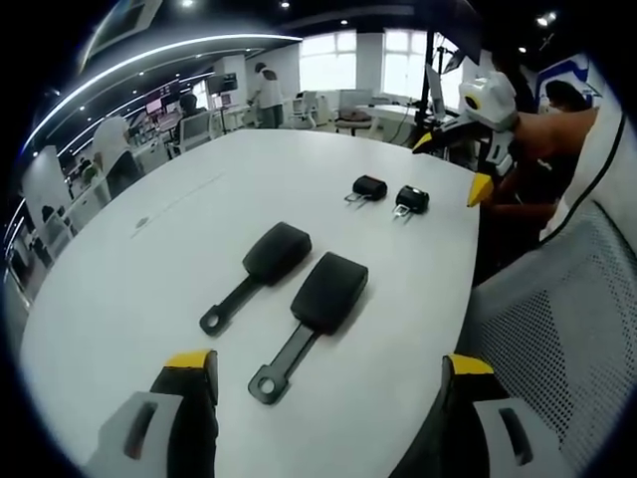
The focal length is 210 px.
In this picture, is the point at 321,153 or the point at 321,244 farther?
the point at 321,153

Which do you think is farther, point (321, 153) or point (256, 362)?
point (321, 153)

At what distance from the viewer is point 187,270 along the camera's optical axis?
22.6cm

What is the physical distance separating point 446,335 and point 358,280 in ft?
0.352

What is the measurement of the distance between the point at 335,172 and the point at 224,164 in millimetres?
299

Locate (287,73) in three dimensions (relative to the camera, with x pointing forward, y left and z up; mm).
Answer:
(3233, 839, 3839)

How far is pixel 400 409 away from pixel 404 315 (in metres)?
0.094

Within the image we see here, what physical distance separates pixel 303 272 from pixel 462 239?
9.39 inches

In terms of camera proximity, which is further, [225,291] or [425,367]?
[225,291]

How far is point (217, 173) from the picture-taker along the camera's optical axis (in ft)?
1.406

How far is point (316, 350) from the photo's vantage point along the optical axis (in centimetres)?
17.0

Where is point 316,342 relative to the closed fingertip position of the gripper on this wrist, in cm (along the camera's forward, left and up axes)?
(6.0, 1.3, -2.1)

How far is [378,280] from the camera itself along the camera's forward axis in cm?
22.4

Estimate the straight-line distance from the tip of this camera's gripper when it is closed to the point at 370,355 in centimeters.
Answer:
6.9

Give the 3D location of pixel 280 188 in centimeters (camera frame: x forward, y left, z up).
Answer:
(36.0, 8.3, 11.5)

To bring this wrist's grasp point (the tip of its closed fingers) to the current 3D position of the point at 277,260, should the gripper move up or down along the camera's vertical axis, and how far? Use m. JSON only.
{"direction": "up", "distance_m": 0.051}

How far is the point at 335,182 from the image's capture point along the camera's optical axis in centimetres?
37.7

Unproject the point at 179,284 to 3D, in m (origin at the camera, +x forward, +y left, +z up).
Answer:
(0.210, 0.179, -0.038)

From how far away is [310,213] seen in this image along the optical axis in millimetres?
307

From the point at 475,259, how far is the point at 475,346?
129mm

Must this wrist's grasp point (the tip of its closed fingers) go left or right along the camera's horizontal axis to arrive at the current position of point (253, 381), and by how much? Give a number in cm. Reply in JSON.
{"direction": "left", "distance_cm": 6.4}

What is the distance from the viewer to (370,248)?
0.257m

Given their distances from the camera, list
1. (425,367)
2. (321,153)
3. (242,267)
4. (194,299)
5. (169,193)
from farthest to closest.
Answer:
(321,153) > (169,193) > (242,267) > (194,299) > (425,367)

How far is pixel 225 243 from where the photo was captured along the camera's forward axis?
26.3cm

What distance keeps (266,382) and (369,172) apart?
0.407 meters

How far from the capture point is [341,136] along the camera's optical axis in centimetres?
61.2

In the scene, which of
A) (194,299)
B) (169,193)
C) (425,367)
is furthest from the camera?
(169,193)
